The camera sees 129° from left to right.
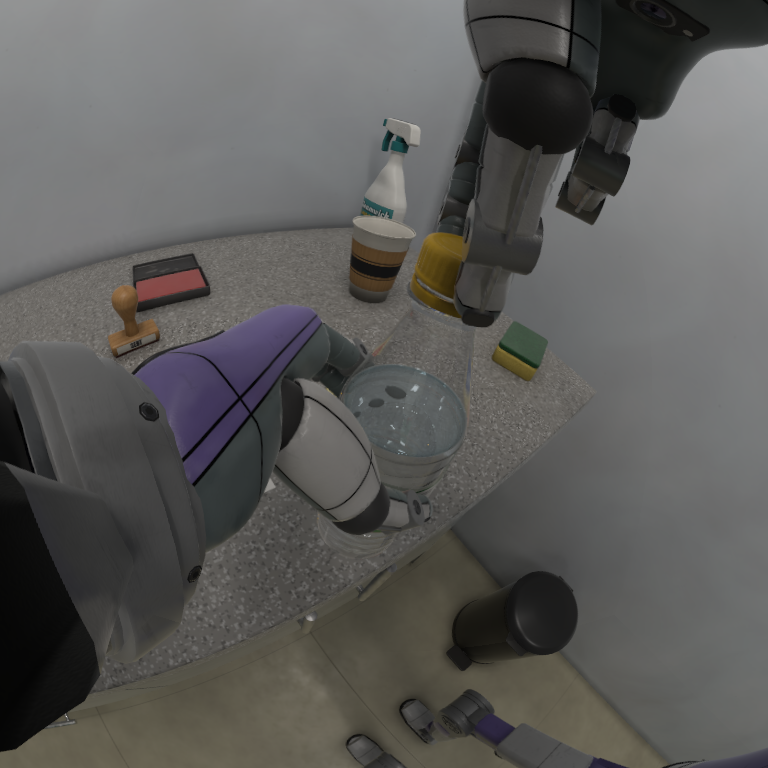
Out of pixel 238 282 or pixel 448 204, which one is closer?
pixel 448 204

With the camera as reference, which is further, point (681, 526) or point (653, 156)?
point (681, 526)

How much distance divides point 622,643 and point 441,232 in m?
1.27

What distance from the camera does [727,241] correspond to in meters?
0.34

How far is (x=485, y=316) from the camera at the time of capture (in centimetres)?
9.1

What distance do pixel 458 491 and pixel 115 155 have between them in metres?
0.68

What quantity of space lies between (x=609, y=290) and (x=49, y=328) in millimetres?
963

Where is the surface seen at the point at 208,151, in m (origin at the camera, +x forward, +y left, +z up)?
(0.436, 0.301, 0.399)

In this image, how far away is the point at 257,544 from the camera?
0.712ft

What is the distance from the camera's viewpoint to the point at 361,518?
105 mm

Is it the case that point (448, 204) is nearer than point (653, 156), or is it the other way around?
point (448, 204)

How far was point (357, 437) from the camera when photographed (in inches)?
3.88

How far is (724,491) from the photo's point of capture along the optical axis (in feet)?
1.42

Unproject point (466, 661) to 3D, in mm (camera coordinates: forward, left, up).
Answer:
(817, -264, -889)

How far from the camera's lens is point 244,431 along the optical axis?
66 mm

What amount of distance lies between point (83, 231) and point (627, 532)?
1313 mm

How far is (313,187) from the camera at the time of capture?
61.3cm

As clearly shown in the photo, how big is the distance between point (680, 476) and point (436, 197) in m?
0.91

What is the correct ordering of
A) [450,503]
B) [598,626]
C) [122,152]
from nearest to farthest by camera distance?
[450,503]
[122,152]
[598,626]

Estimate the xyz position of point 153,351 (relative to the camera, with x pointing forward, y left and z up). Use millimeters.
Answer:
(323, 259, 37)

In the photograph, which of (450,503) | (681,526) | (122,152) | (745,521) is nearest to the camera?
(450,503)

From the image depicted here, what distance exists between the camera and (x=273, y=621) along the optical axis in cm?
18.0

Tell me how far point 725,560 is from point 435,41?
133.5 centimetres
